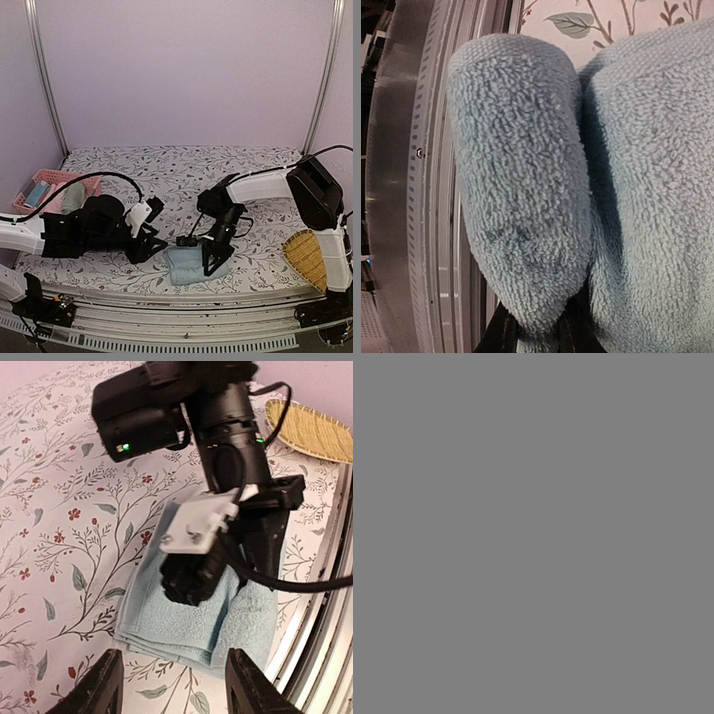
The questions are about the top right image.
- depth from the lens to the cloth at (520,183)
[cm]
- 6.8 centimetres
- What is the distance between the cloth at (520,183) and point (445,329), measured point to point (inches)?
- 8.8 inches
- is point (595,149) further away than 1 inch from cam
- yes
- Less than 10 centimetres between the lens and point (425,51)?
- no
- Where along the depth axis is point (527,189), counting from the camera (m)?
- 0.069 metres
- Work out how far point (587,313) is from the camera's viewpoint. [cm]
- 7.4 centimetres
